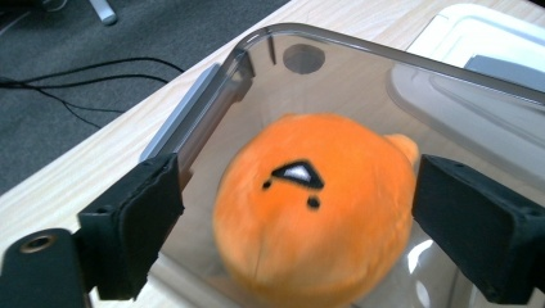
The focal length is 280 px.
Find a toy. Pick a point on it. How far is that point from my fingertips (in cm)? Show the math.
Where the fingertips would meet: pixel (296, 172), depth ≈ 11.4 cm
Toy: pixel (315, 212), depth ≈ 13.1 cm
Ahead = object depth − fingertip depth = 13.1 − 11.4 = 1.7 cm
Right of the fingertips ≈ 1.1 cm
Down from the fingertips ≈ 2.0 cm
Straight-line distance = √(ahead² + right² + down²) = √(1.7² + 1.1² + 2.0²) = 2.8 cm
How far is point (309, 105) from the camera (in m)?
0.303
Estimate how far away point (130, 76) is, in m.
1.190
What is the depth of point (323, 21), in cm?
35.3
